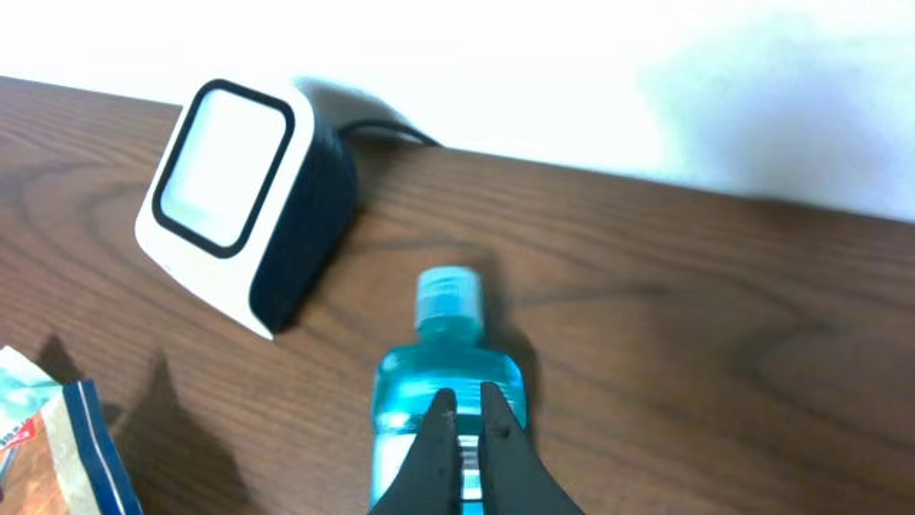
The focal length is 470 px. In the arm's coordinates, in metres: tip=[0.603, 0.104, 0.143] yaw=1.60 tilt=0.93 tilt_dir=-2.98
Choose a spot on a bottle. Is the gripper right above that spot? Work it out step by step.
Bottle: at (449, 362)
Where the gripper would land: (504, 469)
Gap right in the image ≈ -0.019 m
Gap up in the image ≈ 0.040 m
Image right, in the arm's axes = (cos(yaw), sin(yaw)) = (cos(1.60), sin(1.60)) = (-0.029, 1.000)
Image up, in the arm's axes = (-sin(yaw), cos(yaw)) = (-1.000, -0.029)
Move = gap right * image right + gap up * image up = -0.019 * (-0.029, 1.000) + 0.040 * (-1.000, -0.029) = (-0.039, -0.020) m
New position = tip + move = (0.603, 0.104) + (-0.039, -0.020) = (0.564, 0.084) m
Length of the move = sqrt((-0.039)^2 + (-0.020)^2) = 0.044 m
Lined up (within 0.02 m)? 0.044 >= 0.02, so no
